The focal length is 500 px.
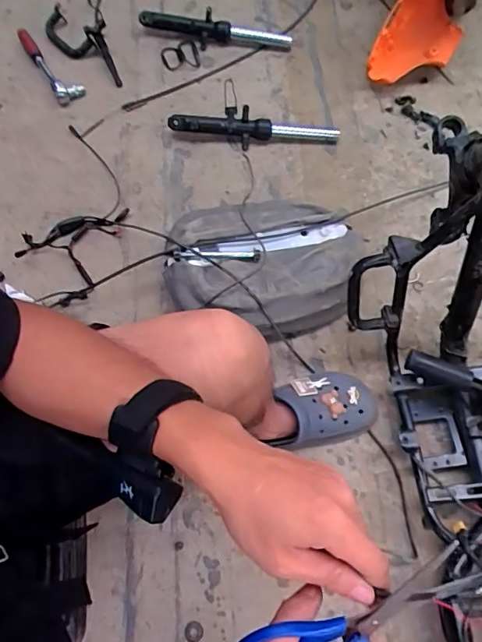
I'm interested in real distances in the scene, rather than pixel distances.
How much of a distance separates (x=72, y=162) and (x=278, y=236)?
17.27 inches

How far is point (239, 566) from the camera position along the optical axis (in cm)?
75.3

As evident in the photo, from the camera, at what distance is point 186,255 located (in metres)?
0.825

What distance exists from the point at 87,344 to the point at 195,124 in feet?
2.299

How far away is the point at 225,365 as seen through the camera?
0.408 meters

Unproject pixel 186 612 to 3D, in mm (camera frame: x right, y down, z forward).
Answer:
(-80, 430, 733)

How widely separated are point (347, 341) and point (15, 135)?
77.0 centimetres

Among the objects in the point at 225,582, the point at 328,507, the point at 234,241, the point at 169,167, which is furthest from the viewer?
the point at 169,167

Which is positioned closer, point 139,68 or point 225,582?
point 225,582

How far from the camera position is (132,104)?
39.09 inches

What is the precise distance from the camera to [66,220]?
92.6 centimetres

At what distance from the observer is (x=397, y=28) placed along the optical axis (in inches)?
42.53

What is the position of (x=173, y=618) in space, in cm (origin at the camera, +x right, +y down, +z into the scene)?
(-9.9, 43.8, 73.0)

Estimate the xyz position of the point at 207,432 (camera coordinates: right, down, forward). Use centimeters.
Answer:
(-2.3, 7.6, 33.6)

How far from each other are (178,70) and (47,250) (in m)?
0.457

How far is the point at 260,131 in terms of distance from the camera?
97.6 centimetres

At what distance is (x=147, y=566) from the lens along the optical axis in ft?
2.475

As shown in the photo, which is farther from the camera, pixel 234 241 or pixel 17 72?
pixel 17 72

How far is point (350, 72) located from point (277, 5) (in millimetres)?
210

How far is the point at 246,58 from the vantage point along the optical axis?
102.7cm

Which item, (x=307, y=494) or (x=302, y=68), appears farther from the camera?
(x=302, y=68)

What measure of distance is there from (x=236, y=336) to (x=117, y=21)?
0.914 metres

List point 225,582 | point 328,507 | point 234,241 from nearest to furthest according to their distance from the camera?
point 328,507 < point 225,582 < point 234,241
